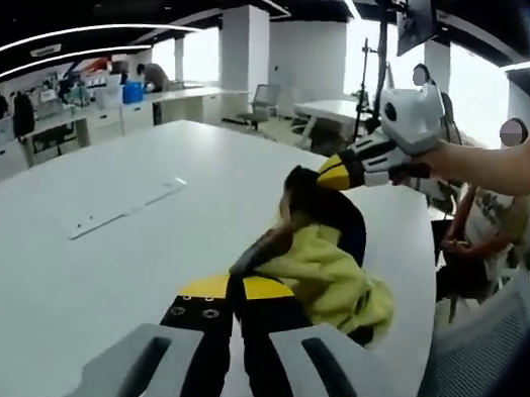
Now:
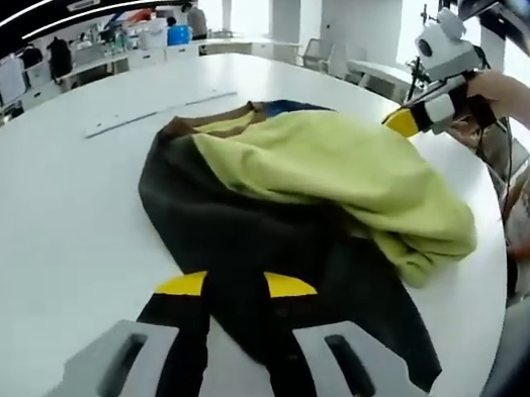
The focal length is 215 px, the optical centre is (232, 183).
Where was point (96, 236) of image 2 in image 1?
[110, 329]
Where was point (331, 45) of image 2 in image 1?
[278, 91]
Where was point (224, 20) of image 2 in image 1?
[176, 69]
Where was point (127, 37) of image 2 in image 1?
[85, 88]
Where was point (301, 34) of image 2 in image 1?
[250, 80]
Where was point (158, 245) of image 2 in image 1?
hidden
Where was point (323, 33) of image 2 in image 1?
[270, 77]
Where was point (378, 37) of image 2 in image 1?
[325, 73]
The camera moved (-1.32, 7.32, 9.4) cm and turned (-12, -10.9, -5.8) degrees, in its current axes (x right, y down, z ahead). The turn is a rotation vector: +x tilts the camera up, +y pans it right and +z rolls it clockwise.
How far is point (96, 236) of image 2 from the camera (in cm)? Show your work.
In image 1: (110, 329)
Lens distortion: too large to triangulate
Estimated depth: about 14.0 cm
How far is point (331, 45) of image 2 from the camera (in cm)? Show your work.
In image 1: (278, 91)
Lens distortion: too large to triangulate
Estimated depth: about 245.5 cm
